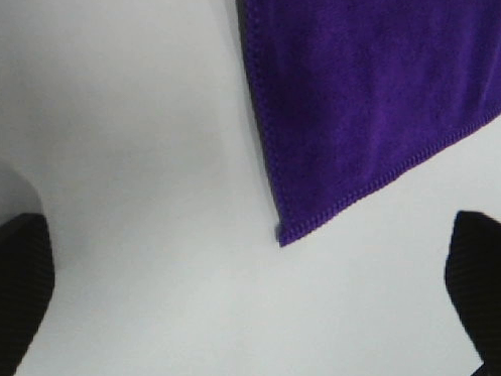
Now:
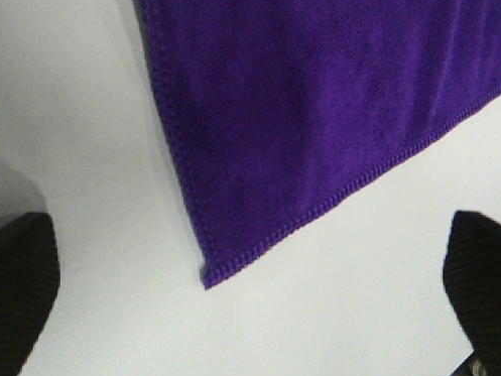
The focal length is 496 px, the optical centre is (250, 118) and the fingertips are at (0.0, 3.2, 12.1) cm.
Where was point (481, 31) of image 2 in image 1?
out of view
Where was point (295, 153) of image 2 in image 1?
[362, 126]
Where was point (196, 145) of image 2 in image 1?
[279, 112]
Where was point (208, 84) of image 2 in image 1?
[290, 56]
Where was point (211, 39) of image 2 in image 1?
[295, 16]
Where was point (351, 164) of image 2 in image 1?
[409, 141]
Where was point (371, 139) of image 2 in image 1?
[428, 118]
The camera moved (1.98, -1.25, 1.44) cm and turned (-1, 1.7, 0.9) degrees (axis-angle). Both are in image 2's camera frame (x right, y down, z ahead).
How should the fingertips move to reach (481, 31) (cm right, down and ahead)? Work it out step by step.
Match in image 1: out of view, so can't triangulate
Estimated depth ≈ 22.1 cm
Right of the camera = (x - centre x) · depth / focal length = (481 - 250) · 22.1 / 496 = 10.3 cm
Down from the camera = (y - centre y) · depth / focal length = (31 - 118) · 22.1 / 496 = -3.9 cm
From the fingertips = (right, down, depth) - fingertips = (10.3, -3.9, 22.1) - (0.0, 3.2, 12.1) = (10.3, -7.1, 10.0) cm
Between the fingers? no
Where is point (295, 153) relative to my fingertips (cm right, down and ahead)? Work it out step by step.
Match in image 1: (362, 126)
Lens distortion: small
Corrected for the turn = (362, 126) rotated by (1, -1.7, -0.9) degrees = (347, 116)
Parallax in x = 347 - 295 = 52 px
Pixels from centre = 347 - 250 = 97 px
Depth = (focal length · move right - pixels from centre · move ahead) / parallax = (496 · 1.98 - 97 · 1.44) / 52 = (982.08 - 139.68) / 52 = 842.4 / 52 = 16.2 cm
Right of the camera = (x - centre x) · depth / focal length = (295 - 250) · 16.2 / 496 = 1.5 cm
Down from the camera = (y - centre y) · depth / focal length = (153 - 118) · 16.2 / 496 = 1.1 cm
From the fingertips = (right, down, depth) - fingertips = (1.5, 1.1, 16.2) - (0.0, 3.2, 12.1) = (1.5, -2.1, 4.1) cm
Between the fingers? no
